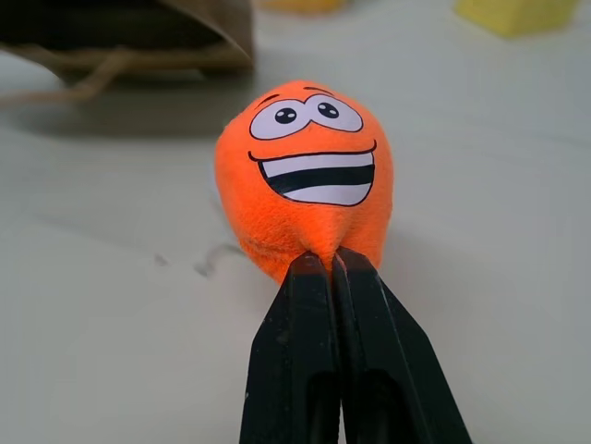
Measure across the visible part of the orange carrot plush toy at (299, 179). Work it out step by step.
Actual size ≈ 6.1 cm
Edge pixels: (220, 192), (391, 165)
Size in pixels = √((391 − 220)² + (192 − 165)²) = 173 px
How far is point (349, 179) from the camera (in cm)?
11.2
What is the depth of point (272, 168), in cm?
11.3
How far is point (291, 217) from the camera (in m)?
0.10
